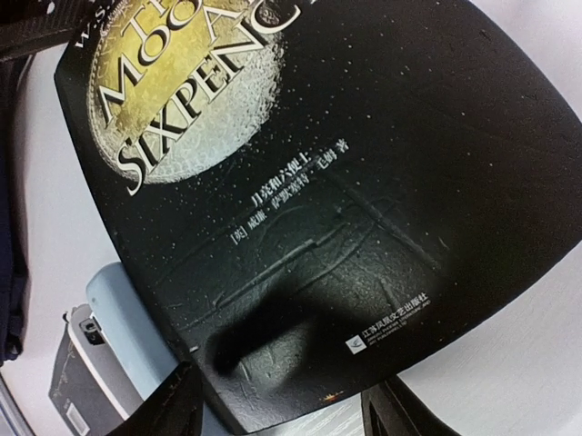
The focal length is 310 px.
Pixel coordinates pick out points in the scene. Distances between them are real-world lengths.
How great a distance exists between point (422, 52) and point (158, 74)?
0.090 metres

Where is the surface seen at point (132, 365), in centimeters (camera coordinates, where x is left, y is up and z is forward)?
(6.1, -5.9, 10.7)

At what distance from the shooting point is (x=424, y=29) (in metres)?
0.068

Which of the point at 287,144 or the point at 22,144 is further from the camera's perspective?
the point at 22,144

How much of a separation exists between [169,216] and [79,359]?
0.125m

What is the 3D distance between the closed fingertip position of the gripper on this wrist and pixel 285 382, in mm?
5

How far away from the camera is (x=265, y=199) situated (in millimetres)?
88

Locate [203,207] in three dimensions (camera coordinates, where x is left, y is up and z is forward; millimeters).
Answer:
(26, 4, 97)

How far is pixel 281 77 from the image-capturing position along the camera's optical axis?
3.31 inches

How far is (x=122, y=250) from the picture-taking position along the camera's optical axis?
4.52 inches

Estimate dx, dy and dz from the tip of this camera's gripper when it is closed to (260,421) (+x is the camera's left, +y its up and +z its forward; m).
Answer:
(0.011, -0.021, 0.001)

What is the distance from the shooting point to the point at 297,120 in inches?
3.28

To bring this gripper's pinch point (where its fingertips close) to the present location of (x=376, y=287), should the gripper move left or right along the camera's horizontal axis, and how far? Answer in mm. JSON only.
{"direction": "right", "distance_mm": 22}

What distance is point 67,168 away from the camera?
161 mm

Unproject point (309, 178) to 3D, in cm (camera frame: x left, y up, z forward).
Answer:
(-0.7, 1.1, 8.3)

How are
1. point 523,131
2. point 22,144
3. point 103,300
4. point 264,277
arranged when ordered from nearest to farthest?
point 523,131 → point 264,277 → point 103,300 → point 22,144

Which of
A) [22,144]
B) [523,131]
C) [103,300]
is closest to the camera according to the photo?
[523,131]

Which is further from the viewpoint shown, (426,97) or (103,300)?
(103,300)

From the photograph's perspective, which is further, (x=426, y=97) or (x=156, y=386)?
(x=156, y=386)

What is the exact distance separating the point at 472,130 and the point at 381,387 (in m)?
0.073

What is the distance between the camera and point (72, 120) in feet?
0.418

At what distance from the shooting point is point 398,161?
7.4 cm

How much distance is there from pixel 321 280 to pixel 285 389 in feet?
0.128

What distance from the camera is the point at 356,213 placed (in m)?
0.079

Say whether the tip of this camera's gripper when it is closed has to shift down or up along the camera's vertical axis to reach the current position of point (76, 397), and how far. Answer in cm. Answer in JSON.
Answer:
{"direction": "down", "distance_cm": 7.1}

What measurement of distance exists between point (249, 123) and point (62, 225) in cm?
15.4
